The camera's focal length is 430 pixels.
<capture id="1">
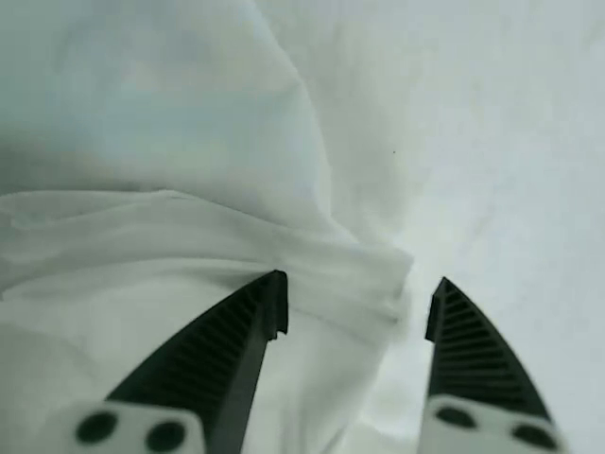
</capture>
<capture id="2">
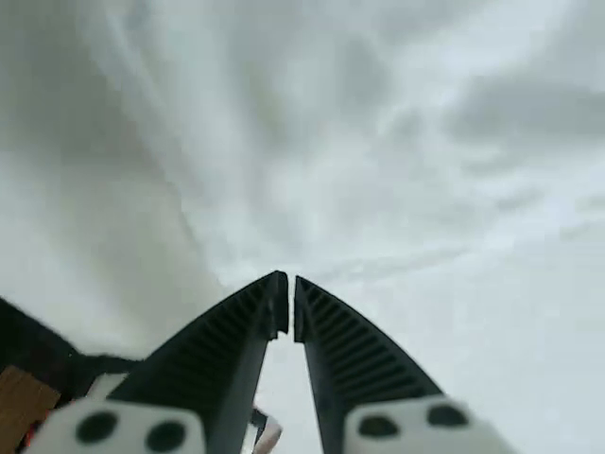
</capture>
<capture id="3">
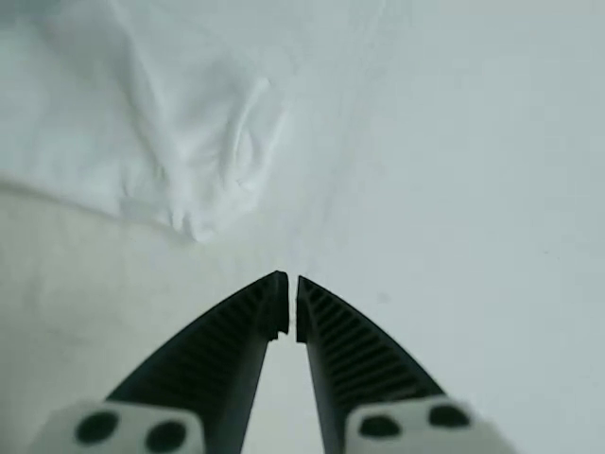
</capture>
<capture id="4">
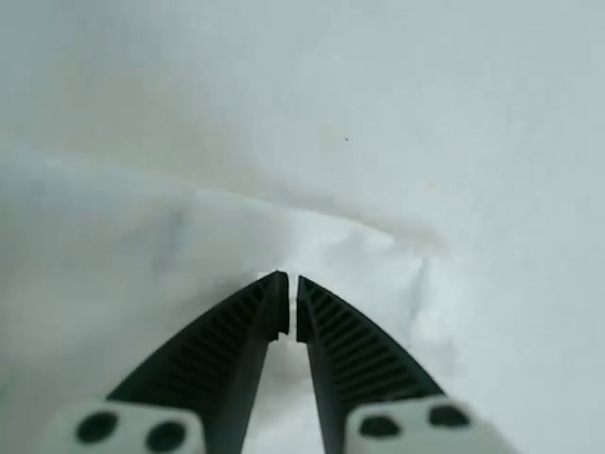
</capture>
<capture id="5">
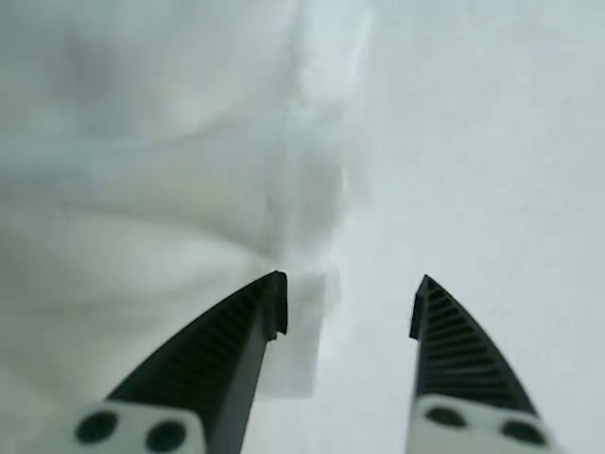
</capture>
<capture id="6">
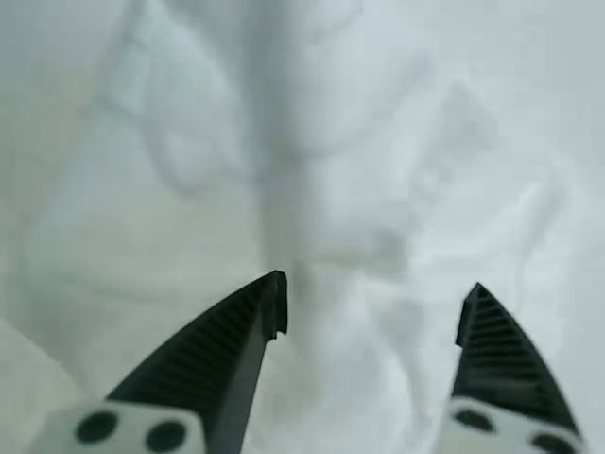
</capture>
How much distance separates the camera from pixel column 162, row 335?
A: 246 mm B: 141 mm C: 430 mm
B

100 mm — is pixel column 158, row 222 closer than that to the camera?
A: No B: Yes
A

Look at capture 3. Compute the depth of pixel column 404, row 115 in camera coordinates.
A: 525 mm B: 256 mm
B

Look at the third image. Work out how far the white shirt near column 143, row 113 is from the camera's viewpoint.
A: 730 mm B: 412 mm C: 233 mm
C

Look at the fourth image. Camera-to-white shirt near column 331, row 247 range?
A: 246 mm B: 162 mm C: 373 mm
B

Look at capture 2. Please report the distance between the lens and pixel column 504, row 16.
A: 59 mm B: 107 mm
B

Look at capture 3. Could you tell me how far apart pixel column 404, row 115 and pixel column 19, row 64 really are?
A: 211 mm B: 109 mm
A

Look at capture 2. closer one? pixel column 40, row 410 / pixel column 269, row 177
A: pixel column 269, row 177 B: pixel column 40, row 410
A

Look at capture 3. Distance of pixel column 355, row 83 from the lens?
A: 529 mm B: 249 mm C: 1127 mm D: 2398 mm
B

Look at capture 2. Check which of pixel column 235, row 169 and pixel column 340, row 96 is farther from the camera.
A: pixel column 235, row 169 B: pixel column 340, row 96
A

